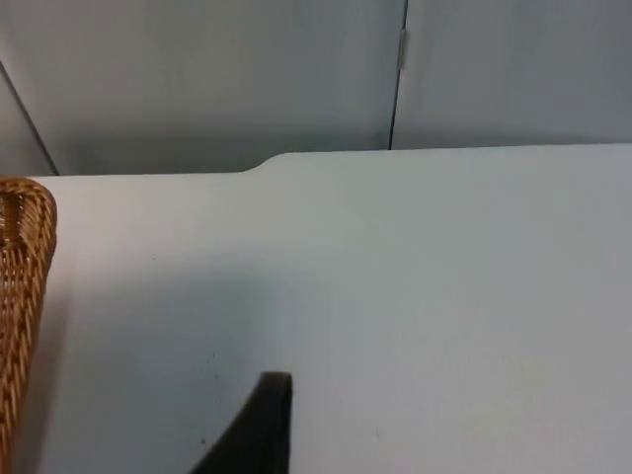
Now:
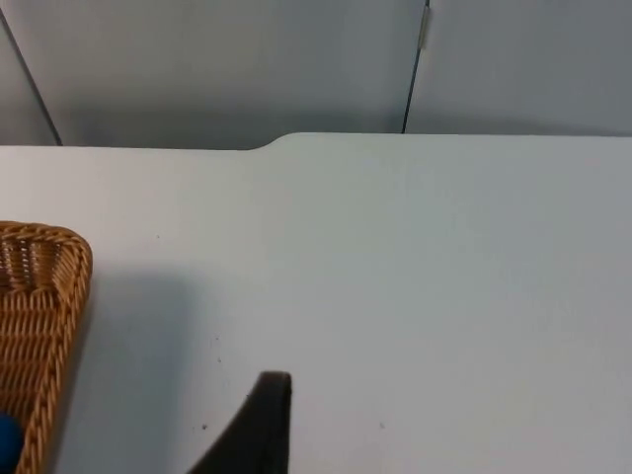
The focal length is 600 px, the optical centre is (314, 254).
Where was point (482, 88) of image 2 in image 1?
[463, 103]
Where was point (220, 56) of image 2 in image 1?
[208, 84]
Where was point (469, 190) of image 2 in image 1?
[455, 202]
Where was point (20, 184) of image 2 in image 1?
hidden
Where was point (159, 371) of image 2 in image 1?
[158, 392]
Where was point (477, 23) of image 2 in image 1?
[454, 41]
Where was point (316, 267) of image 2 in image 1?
[308, 283]
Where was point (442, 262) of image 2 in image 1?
[431, 273]
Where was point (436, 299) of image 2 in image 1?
[426, 310]
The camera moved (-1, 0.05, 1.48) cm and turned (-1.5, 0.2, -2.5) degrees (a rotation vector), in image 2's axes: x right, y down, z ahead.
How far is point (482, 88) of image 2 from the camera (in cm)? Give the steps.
Match in image 1: (463, 103)
Lens distortion: small
Without the rotation = (463, 103) rotated by (1.5, -0.2, 2.5) degrees = (469, 93)
Parallax in x = 469 - 482 = -13 px
Pixels from centre = 469 - 314 = 155 px
Depth = (focal length * move right - pixels from centre * move ahead) / parallax = (600 * (-1) - 155 * 1.48) / (-13) = (-600 - 229.4) / (-13) = -829.4 / (-13) = 63.8 cm
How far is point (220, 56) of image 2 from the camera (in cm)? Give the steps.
Match in image 1: (208, 84)
Lens distortion: small
Without the rotation = (208, 84) rotated by (1.5, -0.2, 2.5) degrees = (213, 62)
Parallax in x = 213 - 220 = -7 px, too small to triangulate
Depth by eye: about 61.2 cm
